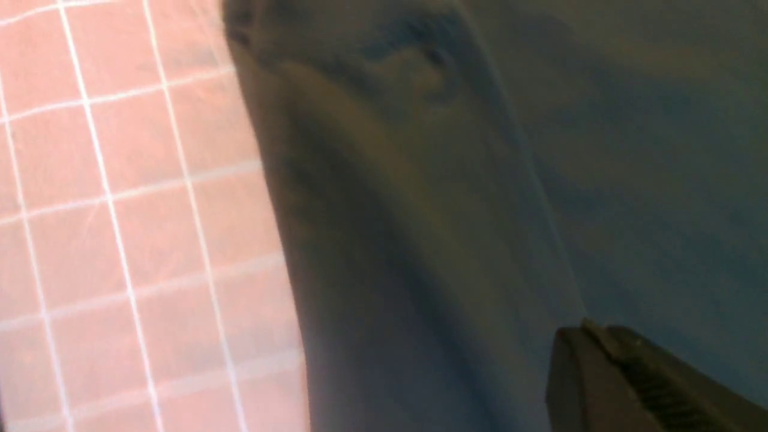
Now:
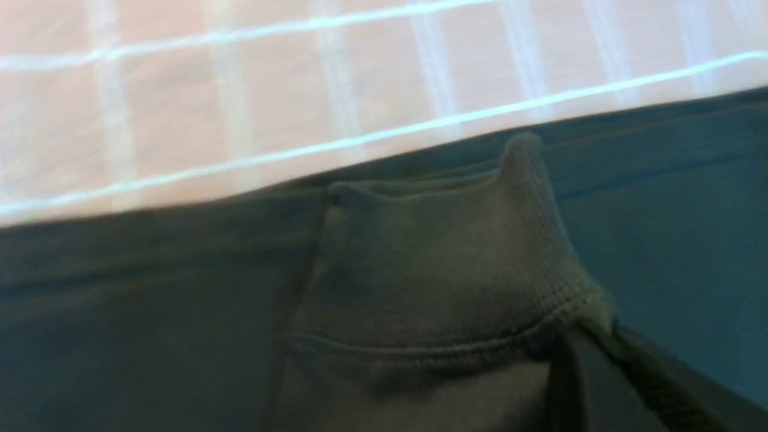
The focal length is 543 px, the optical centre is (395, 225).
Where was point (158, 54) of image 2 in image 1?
out of view
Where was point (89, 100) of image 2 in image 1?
out of view
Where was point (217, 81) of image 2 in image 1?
out of view
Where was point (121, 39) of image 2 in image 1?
out of view
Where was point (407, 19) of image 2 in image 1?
out of view
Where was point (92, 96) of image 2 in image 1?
out of view
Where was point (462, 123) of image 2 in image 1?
out of view
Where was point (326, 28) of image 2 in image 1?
out of view
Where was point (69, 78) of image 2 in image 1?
out of view
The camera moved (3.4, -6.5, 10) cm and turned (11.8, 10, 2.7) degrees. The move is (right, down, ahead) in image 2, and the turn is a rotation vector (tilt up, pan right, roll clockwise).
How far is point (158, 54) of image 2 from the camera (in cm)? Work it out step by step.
In image 1: out of view, so can't triangulate
Depth by eye: about 21.5 cm
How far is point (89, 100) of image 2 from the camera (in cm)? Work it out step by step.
In image 1: out of view, so can't triangulate
Depth by eye: about 20.6 cm
